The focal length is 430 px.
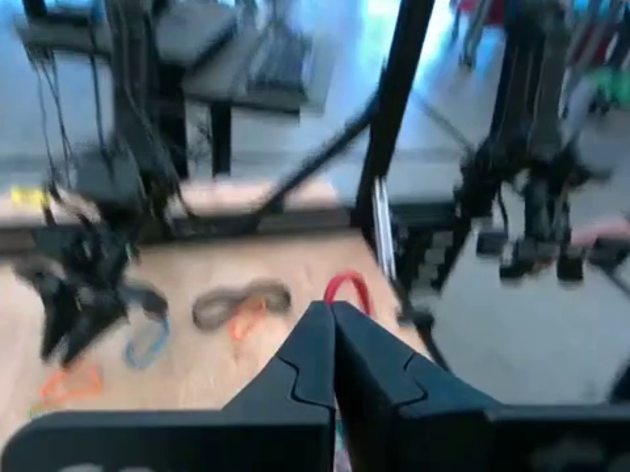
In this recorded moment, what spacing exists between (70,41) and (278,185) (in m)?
0.70

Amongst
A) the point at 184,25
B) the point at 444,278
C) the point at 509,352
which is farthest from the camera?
the point at 509,352

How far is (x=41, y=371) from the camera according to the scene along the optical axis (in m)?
0.47

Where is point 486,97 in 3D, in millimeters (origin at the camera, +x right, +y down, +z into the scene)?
(1387, -1128, 3557)

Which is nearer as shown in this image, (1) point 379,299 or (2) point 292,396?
(2) point 292,396

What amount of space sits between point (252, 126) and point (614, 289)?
2.06m

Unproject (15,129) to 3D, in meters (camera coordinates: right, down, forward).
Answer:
(-1.726, -0.616, 2.321)

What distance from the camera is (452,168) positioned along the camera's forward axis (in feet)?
8.38

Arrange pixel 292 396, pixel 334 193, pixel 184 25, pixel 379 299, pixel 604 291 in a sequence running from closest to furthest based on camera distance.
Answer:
pixel 292 396 → pixel 379 299 → pixel 334 193 → pixel 184 25 → pixel 604 291

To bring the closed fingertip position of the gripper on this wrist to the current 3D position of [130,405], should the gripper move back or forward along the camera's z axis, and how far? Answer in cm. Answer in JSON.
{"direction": "forward", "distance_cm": 35.2}

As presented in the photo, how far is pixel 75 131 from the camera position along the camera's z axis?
235.8 centimetres

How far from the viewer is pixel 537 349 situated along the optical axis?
169.6 cm

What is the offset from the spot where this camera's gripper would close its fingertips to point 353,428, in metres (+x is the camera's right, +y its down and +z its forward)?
(0.005, 0.017, -0.028)

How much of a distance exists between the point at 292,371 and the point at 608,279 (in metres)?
2.47

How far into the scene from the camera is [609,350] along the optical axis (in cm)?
174.7

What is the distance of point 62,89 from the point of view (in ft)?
8.94

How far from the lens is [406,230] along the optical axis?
2.622 ft

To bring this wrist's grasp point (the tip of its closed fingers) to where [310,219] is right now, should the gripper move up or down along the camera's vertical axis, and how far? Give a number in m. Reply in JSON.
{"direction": "up", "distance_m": 0.049}

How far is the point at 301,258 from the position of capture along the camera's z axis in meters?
0.69

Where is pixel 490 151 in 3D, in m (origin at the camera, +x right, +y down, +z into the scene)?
(0.304, -0.148, 0.762)

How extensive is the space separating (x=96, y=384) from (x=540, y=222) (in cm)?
64.2

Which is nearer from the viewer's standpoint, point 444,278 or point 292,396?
point 292,396

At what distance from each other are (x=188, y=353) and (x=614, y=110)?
13.491 ft

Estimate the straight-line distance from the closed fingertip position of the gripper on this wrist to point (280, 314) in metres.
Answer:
0.50

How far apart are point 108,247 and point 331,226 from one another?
39.8cm

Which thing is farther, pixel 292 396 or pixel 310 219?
pixel 310 219

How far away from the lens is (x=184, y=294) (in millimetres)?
598
